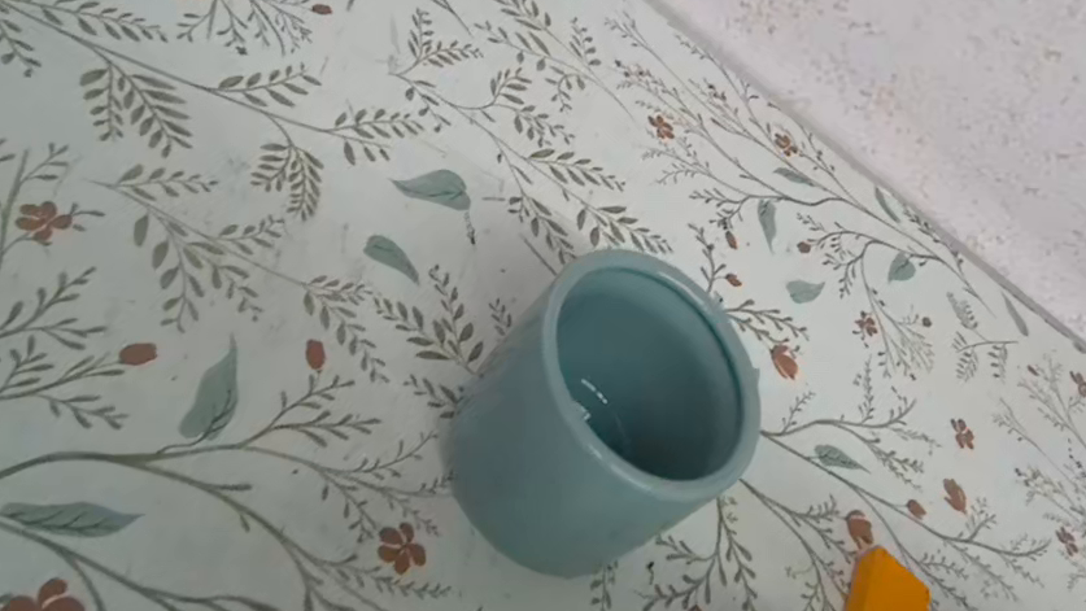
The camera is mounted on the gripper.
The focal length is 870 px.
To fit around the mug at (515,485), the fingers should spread 0.070 m.
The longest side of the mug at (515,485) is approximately 0.098 m.
